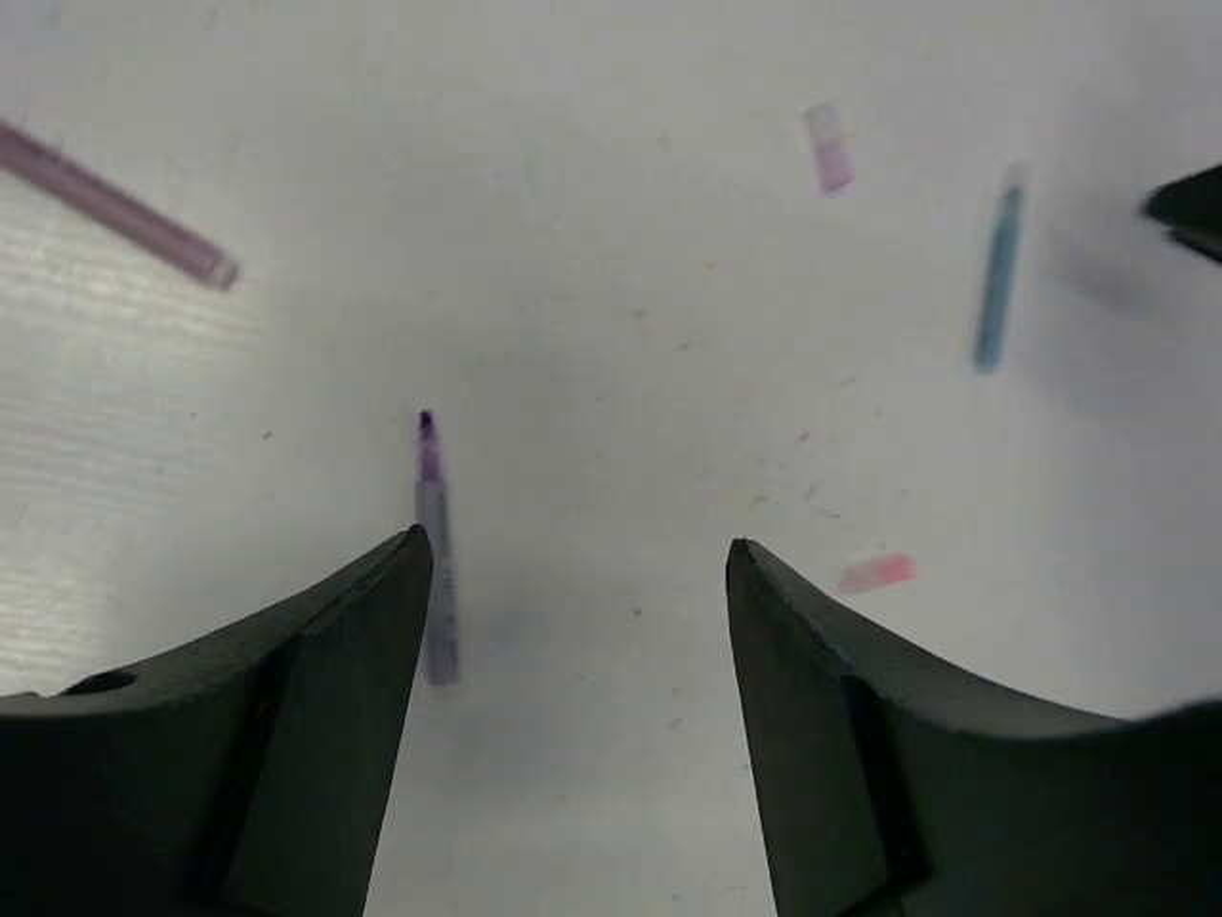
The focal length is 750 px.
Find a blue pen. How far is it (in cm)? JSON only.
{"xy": [1003, 256], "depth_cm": 41.2}
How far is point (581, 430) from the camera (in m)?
0.31
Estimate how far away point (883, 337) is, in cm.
37.9
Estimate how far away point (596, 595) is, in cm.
31.2
